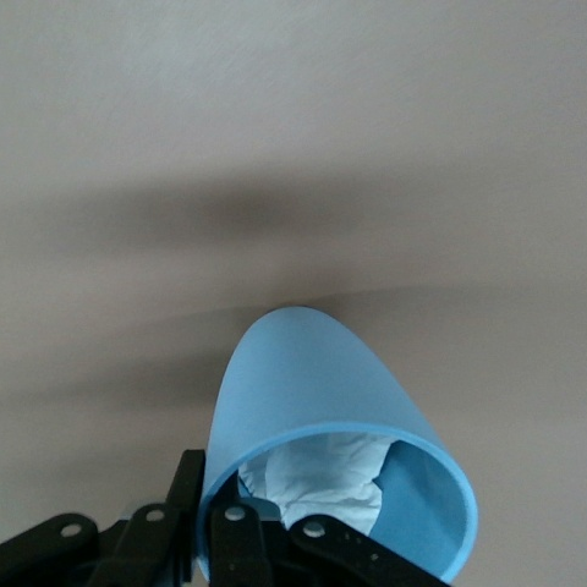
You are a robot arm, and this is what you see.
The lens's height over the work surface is 21.6 cm.
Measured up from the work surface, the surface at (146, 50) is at 0.0 cm.
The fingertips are 8.6 cm off the work surface.
